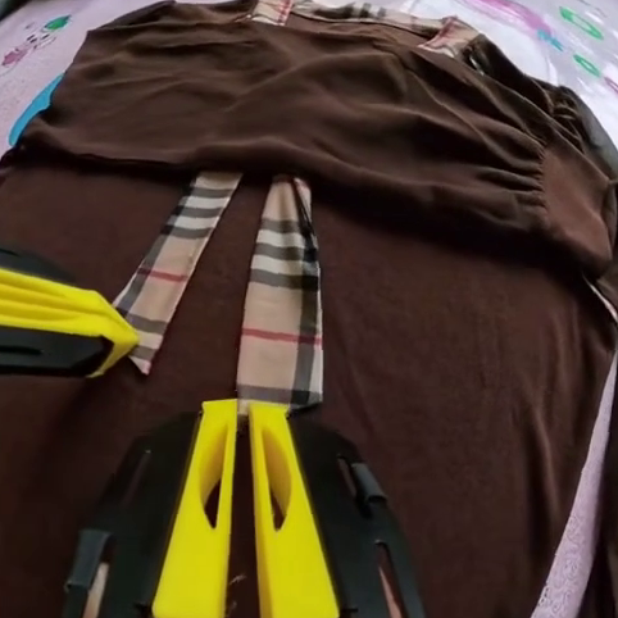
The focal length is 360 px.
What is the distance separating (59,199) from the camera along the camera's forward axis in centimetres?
25.4

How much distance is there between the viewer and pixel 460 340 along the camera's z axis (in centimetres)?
21.6

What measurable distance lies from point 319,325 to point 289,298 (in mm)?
24

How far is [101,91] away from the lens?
300 mm

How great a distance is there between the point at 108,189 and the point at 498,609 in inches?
16.12

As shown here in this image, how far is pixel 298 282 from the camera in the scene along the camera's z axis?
22.1 centimetres

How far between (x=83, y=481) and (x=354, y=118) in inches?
12.33

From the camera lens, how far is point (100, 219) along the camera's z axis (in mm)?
244

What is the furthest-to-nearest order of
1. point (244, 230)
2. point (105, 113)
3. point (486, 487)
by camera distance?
point (105, 113) → point (244, 230) → point (486, 487)

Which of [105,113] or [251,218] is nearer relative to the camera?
[251,218]

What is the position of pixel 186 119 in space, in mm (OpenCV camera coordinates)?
(-94, -165, 279)

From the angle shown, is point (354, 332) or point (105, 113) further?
point (105, 113)

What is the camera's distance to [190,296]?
0.217 metres

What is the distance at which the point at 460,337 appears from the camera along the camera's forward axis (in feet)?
0.708

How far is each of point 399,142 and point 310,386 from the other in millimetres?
190

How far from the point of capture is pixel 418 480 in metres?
0.186

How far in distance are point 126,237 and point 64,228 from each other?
0.062 meters

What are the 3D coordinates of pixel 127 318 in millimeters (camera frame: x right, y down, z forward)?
(-110, 2, 203)

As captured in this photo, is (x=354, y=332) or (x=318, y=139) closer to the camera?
(x=354, y=332)

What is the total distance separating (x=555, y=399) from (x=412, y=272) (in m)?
0.126

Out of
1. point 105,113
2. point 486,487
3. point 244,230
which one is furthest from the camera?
point 105,113

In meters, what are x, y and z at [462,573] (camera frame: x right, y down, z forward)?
(0.100, 0.147, 0.166)

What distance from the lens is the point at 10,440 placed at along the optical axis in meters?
0.178
